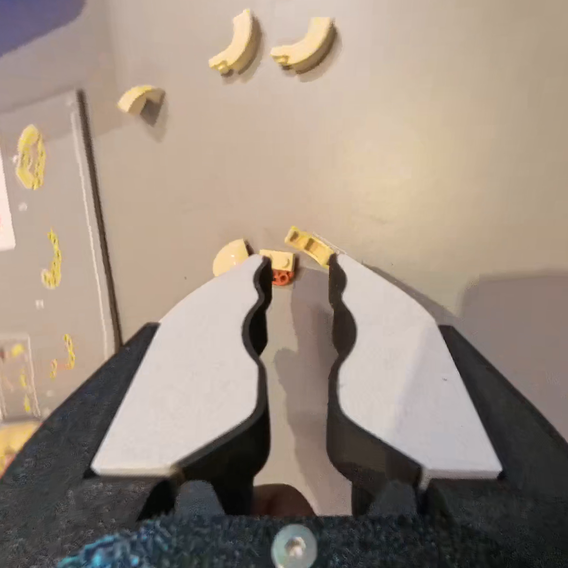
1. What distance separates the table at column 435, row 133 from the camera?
The camera is 14.5 cm from the table at column 435, row 133.
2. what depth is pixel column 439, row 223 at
It's 14.7 cm away.
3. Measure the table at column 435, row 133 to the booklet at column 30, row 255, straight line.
Straight line: 22.9 cm.
